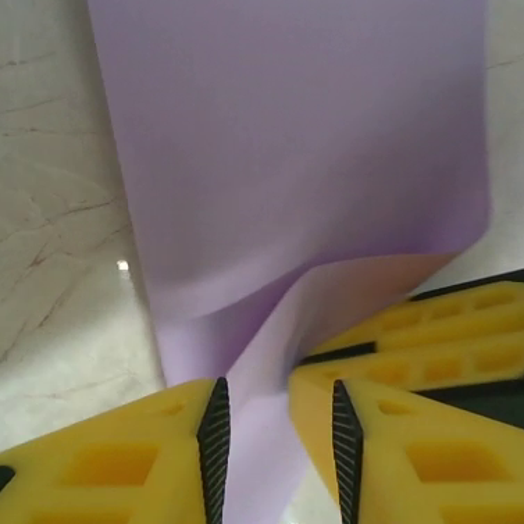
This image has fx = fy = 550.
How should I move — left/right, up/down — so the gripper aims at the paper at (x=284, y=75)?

right by 0.1 cm, up by 4.7 cm

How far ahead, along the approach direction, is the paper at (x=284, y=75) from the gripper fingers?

4.0 cm

